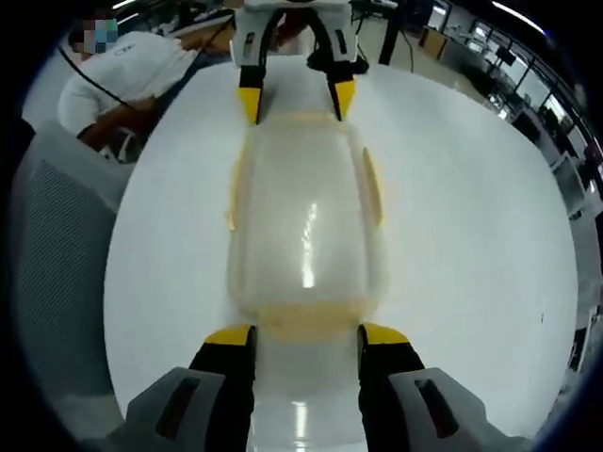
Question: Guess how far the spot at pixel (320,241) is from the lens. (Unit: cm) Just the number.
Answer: 15.1

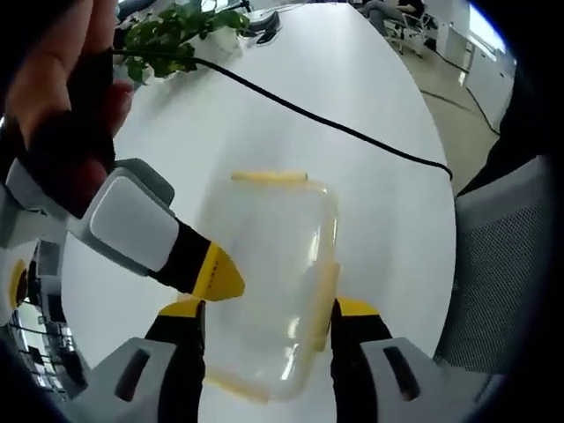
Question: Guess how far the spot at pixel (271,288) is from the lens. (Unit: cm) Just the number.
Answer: 18.3

